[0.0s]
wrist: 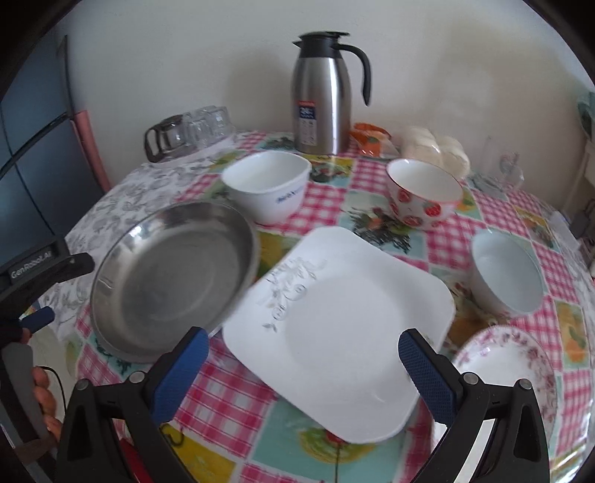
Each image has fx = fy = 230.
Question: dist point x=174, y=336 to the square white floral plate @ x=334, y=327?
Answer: 6.3 inches

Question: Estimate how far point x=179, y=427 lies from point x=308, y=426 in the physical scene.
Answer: 4.4 inches

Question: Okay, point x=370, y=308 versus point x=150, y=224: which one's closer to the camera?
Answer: Point x=370, y=308

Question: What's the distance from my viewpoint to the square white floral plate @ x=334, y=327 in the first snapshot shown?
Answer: 7.8 inches

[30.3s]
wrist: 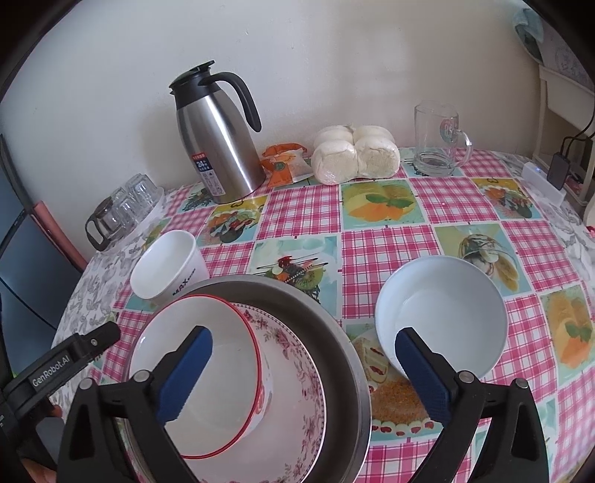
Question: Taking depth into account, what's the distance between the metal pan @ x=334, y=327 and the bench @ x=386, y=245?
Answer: 6.0 inches

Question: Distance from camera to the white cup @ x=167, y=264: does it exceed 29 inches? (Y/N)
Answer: N

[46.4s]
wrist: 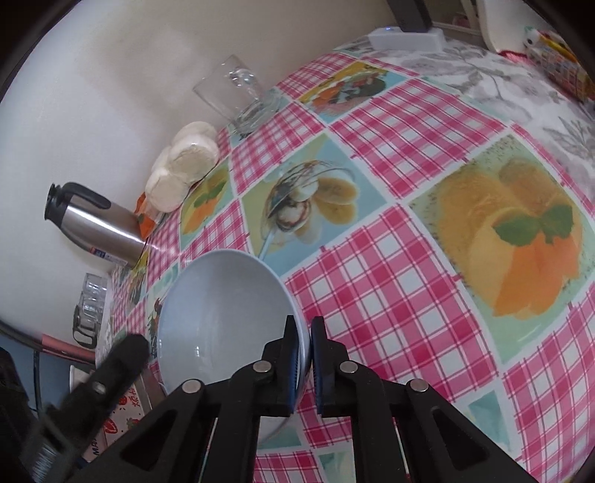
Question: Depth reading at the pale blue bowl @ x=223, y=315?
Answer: 6.0 inches

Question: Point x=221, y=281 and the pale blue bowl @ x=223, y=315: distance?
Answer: 1.0 inches

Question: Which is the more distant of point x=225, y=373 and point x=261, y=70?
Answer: Point x=261, y=70

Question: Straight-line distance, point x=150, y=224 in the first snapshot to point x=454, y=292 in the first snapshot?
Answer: 16.3 inches

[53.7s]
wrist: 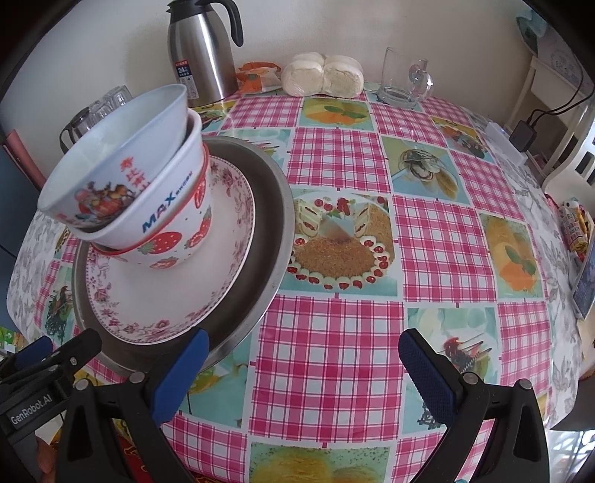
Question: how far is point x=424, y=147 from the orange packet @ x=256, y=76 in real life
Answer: 13.0 inches

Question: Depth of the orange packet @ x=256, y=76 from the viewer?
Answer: 12.8 inches

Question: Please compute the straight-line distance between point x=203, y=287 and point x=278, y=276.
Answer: 2.6 inches

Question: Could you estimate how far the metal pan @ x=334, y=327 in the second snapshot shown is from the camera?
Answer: 6.1 inches

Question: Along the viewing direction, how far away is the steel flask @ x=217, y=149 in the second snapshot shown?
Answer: 13.6 inches

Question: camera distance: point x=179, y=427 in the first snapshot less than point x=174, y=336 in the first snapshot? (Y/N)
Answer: Y

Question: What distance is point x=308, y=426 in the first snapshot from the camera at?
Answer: 5.7 inches

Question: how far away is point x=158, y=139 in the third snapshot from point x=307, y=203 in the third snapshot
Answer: 17.1 inches

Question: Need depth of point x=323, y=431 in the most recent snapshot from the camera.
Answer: 5.7 inches

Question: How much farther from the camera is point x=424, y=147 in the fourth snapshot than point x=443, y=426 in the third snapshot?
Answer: 9.2 inches

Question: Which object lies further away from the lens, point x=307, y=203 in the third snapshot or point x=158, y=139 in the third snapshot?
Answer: Point x=158, y=139 in the third snapshot

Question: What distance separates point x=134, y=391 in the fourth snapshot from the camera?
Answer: 2.1 inches

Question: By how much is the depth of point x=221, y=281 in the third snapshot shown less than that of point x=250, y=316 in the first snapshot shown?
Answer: 1.4 inches

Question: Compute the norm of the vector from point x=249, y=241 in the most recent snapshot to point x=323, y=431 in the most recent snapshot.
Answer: 6.2 inches

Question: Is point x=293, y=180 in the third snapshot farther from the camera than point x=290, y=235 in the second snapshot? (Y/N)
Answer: N

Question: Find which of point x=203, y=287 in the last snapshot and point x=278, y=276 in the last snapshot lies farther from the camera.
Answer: Point x=203, y=287 in the last snapshot

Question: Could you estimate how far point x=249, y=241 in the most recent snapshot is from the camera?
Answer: 5.9 inches

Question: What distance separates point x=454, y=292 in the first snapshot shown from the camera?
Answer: 8.5 inches

